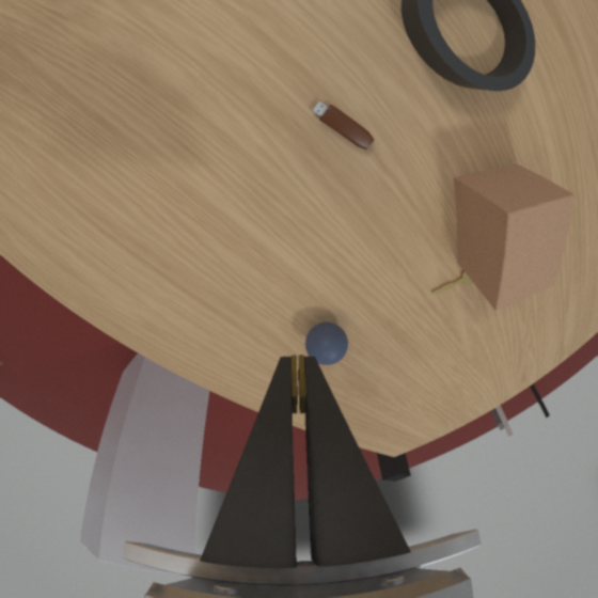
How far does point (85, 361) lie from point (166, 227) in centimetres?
194.3

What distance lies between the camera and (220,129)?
15.0 cm

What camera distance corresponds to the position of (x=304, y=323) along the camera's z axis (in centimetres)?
26.2

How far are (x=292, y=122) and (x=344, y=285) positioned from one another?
0.453ft

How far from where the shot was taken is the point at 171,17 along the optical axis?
0.094 m

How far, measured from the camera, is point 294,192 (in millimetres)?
182

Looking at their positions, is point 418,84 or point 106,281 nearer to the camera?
point 418,84

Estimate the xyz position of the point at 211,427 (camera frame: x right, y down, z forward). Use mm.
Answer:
(-730, 1080, 2104)

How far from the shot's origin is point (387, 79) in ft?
0.434

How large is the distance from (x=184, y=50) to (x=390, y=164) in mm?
156

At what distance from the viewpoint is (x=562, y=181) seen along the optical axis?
0.169 m

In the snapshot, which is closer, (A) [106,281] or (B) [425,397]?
(A) [106,281]

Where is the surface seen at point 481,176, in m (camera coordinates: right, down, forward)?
(0.136, -0.091, 0.165)

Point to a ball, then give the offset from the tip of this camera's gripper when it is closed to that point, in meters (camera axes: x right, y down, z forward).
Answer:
[327,343], offset (0.025, 0.012, 0.129)

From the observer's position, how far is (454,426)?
508mm

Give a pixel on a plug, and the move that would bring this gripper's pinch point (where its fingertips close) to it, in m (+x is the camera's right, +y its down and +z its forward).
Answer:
[344, 125], offset (0.028, -0.131, 0.042)

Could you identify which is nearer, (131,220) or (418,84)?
(418,84)

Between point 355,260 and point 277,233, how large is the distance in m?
0.066

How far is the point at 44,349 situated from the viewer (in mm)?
1412

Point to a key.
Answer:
[454,283]
